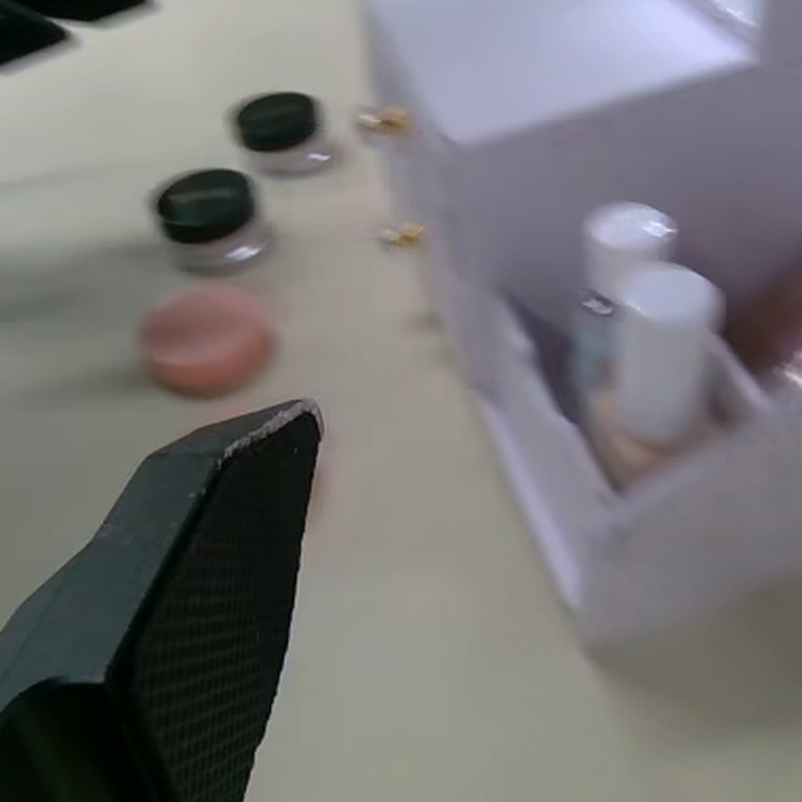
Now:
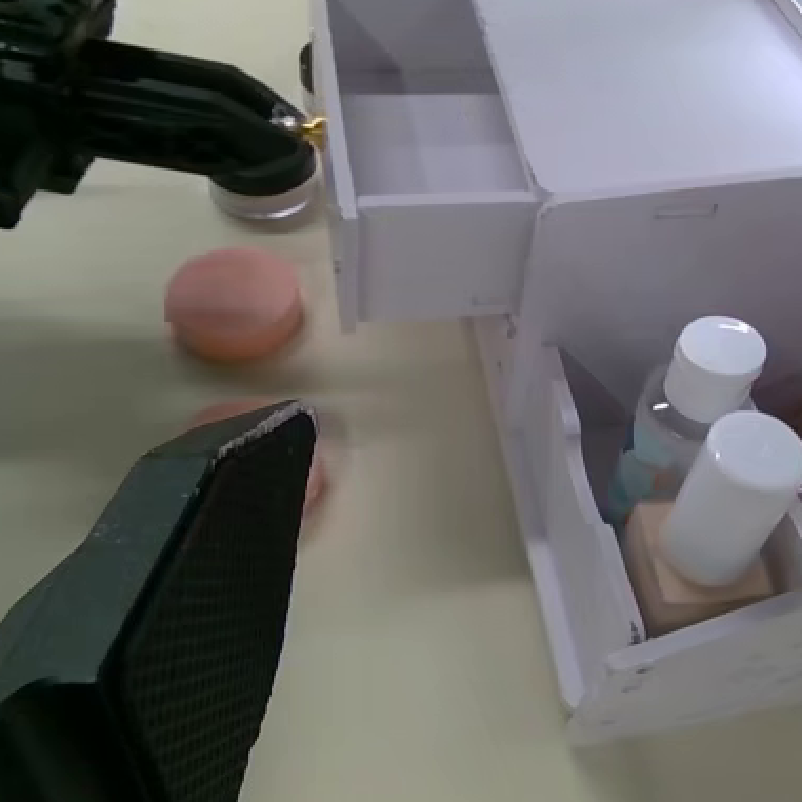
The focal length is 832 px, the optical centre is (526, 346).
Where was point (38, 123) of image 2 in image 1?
moved
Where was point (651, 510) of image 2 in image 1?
[602, 397]
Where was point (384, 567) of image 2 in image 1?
[381, 531]
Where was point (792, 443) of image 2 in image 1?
[698, 282]
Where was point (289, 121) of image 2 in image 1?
moved
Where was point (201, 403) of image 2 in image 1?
[187, 426]
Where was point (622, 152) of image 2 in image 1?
[517, 98]
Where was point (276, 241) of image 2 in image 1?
[235, 279]
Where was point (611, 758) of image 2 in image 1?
[625, 654]
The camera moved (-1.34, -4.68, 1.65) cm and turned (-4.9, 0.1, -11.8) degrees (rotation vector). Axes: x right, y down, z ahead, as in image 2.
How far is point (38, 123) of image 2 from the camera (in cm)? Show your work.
In image 1: it moved, so can't triangulate
Estimated depth ≈ 25.2 cm
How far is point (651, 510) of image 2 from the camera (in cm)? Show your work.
In image 1: (602, 397)
Lens distortion: small
With the camera's turn undone = (602, 397) rotated by (4.9, -0.1, 11.8) degrees = (596, 341)
Parallax in y = 341 − 510 = -169 px
Pixels from centre = 341 − 346 = -5 px
Depth = (focal length × move down − pixels from centre × move ahead) ÷ parallax = (832 × (-4.68) − (-5) × 1.65) ÷ (-169) = (-3893.76 − (-8.25)) ÷ (-169) = -3885.51 ÷ (-169) = 23.0 cm
